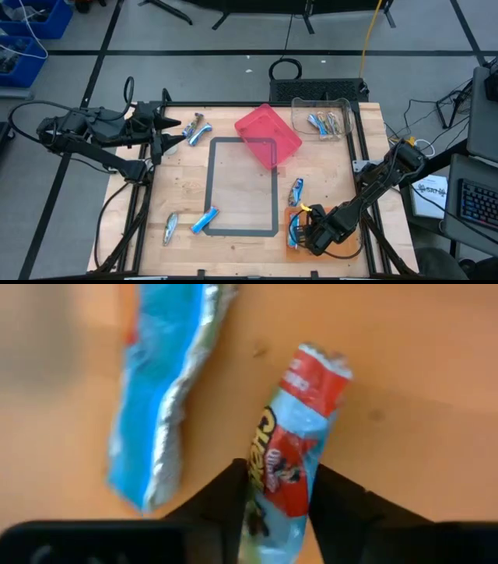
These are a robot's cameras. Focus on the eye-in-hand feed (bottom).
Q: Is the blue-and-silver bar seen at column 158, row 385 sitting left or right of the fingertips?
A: left
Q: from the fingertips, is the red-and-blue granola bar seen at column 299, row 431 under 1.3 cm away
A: nope
